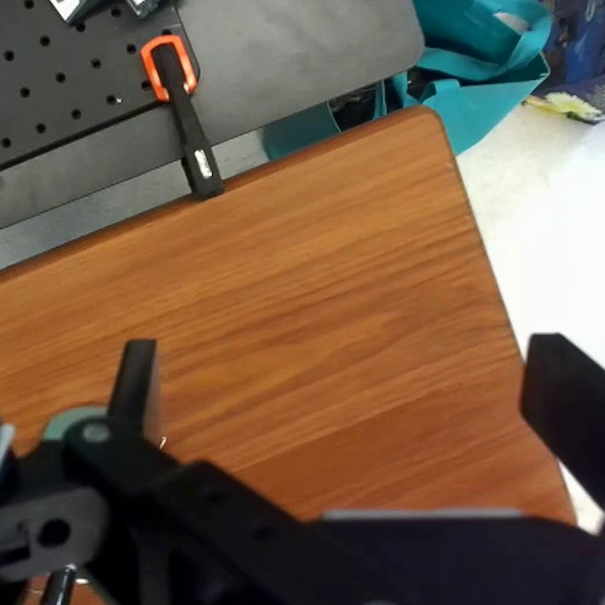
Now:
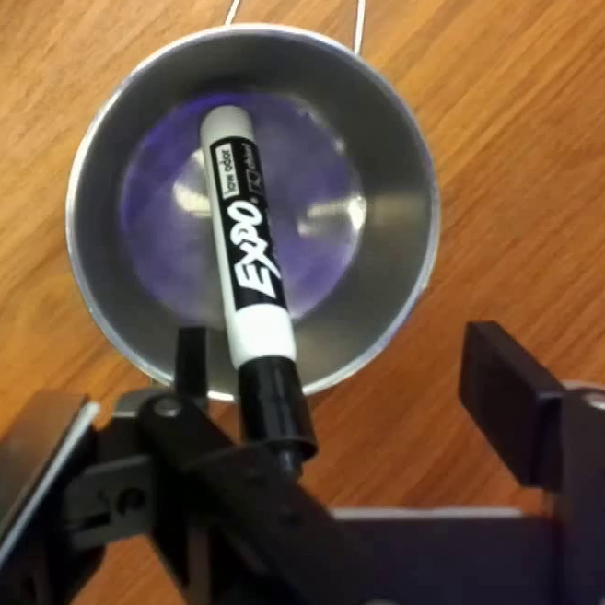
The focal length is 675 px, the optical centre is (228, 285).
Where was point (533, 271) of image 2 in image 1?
hidden
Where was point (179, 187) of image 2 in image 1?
hidden
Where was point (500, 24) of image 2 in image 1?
[246, 427]
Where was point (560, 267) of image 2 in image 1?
hidden
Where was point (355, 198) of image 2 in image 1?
hidden
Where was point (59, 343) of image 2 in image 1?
out of view
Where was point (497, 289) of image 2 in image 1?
hidden
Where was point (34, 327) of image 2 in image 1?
out of view
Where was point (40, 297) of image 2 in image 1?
out of view
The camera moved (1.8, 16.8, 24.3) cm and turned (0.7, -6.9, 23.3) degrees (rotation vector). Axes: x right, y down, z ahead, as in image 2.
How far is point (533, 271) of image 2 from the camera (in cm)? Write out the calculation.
In image 1: hidden, so can't triangulate
Estimated depth ≈ 23.6 cm
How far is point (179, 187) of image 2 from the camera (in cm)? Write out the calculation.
In image 1: hidden, so can't triangulate
Estimated depth ≈ 22.4 cm
